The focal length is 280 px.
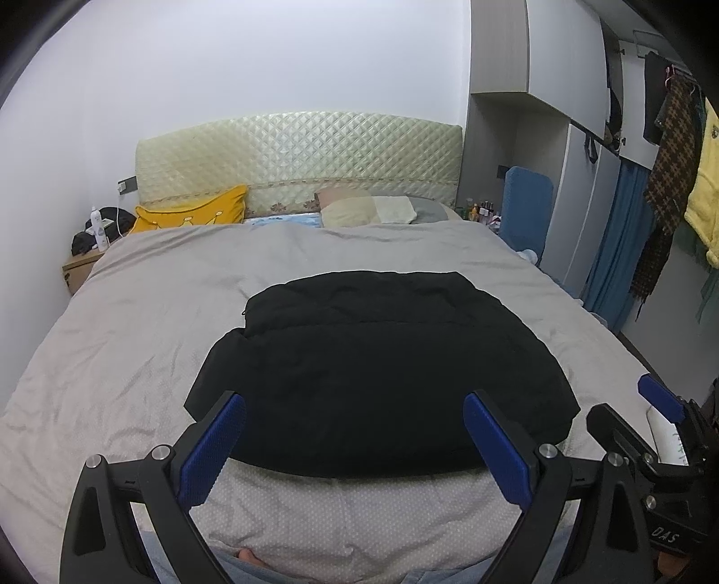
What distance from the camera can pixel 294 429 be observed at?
0.283m

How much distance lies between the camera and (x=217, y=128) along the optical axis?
0.986 m

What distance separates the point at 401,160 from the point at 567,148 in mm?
930

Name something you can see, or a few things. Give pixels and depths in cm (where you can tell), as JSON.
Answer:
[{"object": "nightstand", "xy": [81, 265]}, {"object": "black padded garment", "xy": [378, 369], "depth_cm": 31.6}, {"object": "quilted headboard", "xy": [297, 157], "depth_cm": 117.1}, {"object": "grey bed cover", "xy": [135, 324], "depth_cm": 54.1}, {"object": "yellow cushion", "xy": [193, 211], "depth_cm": 105.6}]

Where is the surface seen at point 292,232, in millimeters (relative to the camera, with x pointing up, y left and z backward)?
(284, 227, -923)

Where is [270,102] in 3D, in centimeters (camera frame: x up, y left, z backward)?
(105.1, 43.3, -102.9)

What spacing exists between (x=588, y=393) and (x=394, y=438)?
1.553ft

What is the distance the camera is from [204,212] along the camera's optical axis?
3.440 ft

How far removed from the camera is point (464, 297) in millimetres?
465

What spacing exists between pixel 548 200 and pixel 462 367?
132.3 cm

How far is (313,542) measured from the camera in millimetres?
245

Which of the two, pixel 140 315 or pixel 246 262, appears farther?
pixel 246 262

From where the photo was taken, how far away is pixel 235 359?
32.4cm

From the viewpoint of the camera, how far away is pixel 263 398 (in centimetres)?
29.5

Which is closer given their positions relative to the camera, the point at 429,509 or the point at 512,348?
the point at 429,509

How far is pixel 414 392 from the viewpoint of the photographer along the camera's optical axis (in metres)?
0.304

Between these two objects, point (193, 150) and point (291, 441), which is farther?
point (193, 150)

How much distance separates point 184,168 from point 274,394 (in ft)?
4.418
